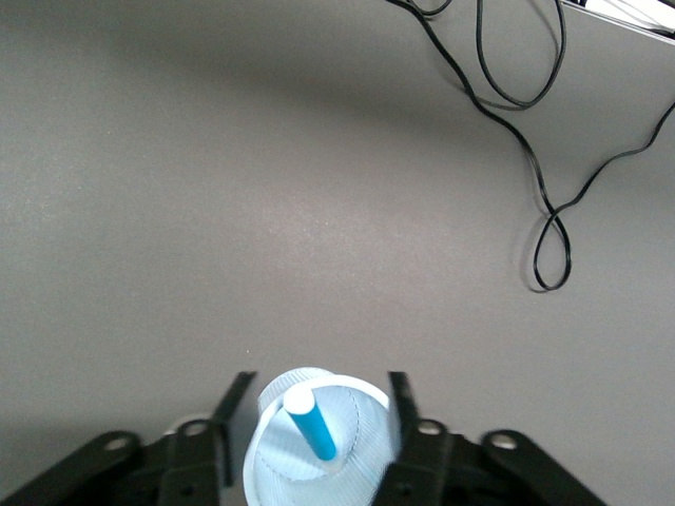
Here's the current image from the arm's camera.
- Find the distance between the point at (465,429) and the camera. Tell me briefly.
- The depth of the point at (465,429) is 32.9 centimetres.
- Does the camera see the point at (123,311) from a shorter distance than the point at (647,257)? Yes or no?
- yes
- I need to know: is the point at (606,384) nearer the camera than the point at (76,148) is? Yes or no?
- no
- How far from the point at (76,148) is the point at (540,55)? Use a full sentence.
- The Euclidean distance from the point at (540,55) to the point at (76,148) measures 43.5 centimetres.
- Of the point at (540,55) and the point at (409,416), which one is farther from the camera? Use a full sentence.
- In terms of distance to the camera, between the point at (409,416) and the point at (540,55) the larger belongs to the point at (540,55).
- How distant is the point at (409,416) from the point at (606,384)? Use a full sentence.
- The distance from the point at (606,384) to the point at (409,416) is 33.5 centimetres.
